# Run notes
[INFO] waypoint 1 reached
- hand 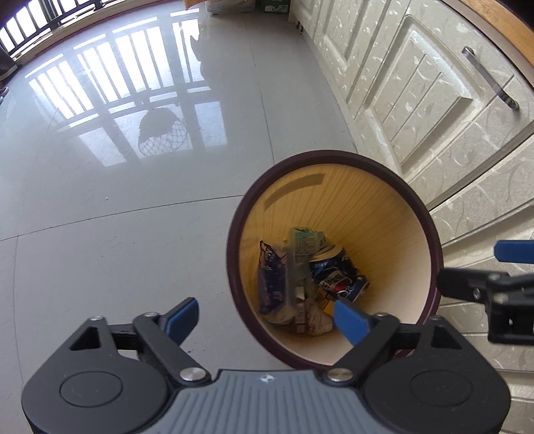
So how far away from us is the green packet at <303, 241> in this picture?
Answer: Estimated at 43.7 centimetres.
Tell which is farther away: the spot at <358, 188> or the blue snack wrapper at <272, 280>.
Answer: The blue snack wrapper at <272, 280> is farther.
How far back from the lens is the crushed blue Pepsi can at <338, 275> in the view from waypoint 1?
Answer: Around 41.1 centimetres.
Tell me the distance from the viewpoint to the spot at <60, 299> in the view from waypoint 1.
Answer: 44.5 centimetres from the camera.
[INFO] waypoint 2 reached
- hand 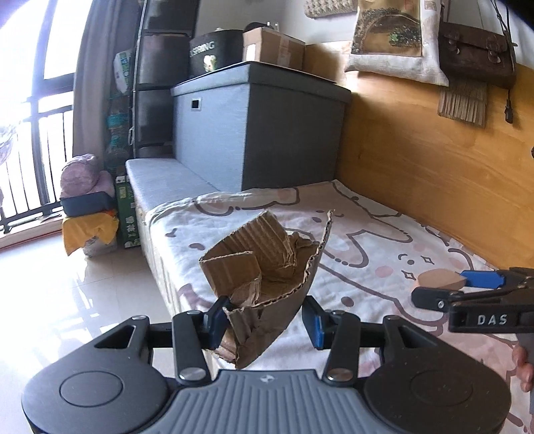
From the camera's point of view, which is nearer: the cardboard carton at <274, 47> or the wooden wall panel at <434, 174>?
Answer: The wooden wall panel.
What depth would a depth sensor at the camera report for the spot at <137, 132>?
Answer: Its depth is about 102.1 centimetres.
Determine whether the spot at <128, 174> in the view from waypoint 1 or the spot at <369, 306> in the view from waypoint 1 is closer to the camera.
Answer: Looks like the spot at <369, 306> in the view from waypoint 1.
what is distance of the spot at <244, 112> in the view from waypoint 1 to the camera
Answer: I'd say 61.5 centimetres.
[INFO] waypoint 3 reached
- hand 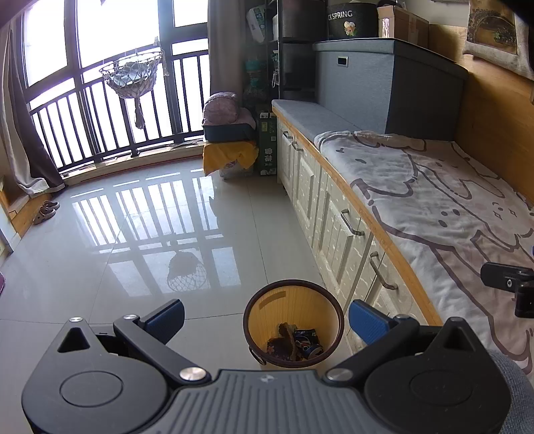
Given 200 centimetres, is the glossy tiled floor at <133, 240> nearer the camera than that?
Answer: yes
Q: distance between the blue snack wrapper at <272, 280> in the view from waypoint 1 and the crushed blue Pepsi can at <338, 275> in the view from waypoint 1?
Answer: It comes to 11.2 centimetres.
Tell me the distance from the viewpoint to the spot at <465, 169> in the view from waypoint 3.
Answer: About 59.9 centimetres.
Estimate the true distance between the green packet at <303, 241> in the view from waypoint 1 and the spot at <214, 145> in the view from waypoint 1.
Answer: approx 34.4 centimetres
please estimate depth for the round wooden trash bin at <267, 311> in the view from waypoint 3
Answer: The round wooden trash bin at <267, 311> in the view from waypoint 3 sits about 69.7 centimetres away.
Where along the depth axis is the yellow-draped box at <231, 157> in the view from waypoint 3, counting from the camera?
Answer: The camera is 148.2 centimetres from the yellow-draped box at <231, 157> in the view from waypoint 3.
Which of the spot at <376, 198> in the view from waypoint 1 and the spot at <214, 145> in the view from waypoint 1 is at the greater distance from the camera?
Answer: The spot at <214, 145> in the view from waypoint 1 is more distant.
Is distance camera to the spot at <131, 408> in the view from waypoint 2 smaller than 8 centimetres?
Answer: yes
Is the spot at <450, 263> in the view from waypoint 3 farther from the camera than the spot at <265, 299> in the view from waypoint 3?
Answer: no
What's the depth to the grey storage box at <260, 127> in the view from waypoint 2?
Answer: About 56.3 centimetres from the camera.
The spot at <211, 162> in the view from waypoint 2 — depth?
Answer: I'd say 75.0 centimetres.
